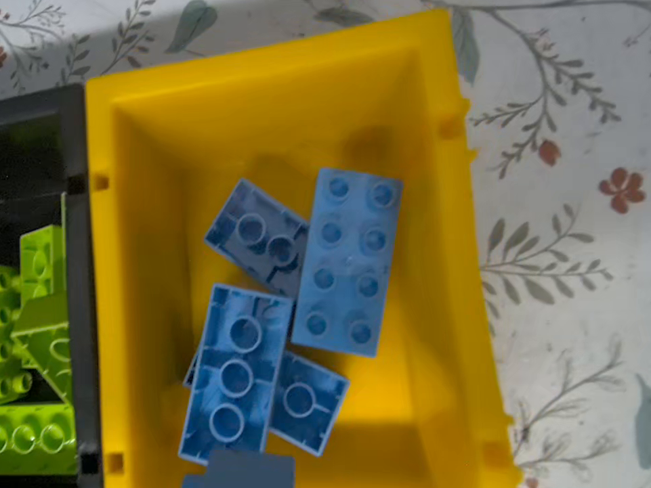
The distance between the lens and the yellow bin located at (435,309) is 15.8 cm.
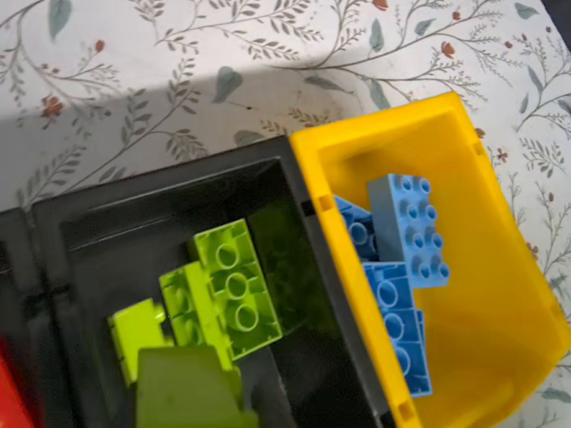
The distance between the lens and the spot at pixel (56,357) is 13.8 cm.
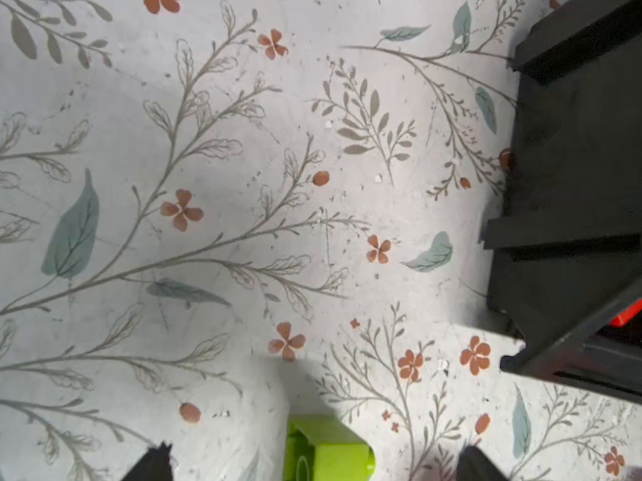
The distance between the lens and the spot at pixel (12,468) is 12.5 cm.
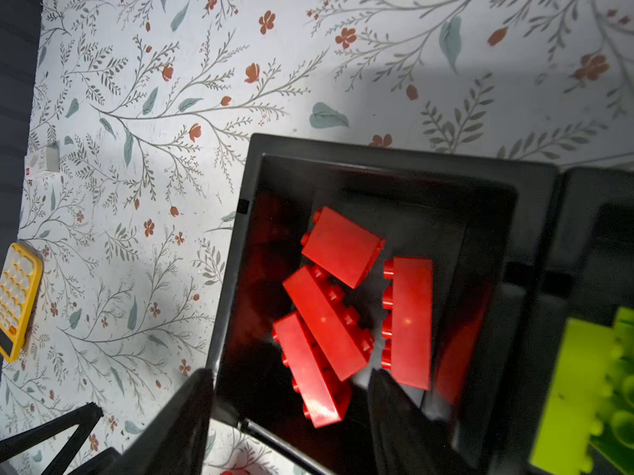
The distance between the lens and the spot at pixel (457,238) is 16.6 cm.
